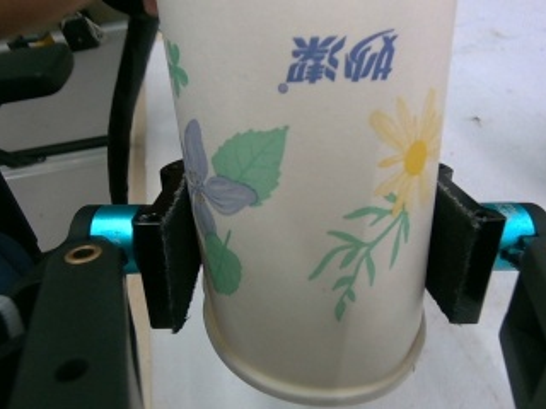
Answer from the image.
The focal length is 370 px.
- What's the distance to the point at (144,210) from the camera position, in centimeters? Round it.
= 9
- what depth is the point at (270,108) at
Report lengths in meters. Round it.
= 0.06
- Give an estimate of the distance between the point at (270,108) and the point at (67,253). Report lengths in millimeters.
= 50
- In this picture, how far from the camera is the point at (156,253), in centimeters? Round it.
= 8
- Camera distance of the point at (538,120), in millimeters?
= 283
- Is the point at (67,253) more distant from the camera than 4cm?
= yep
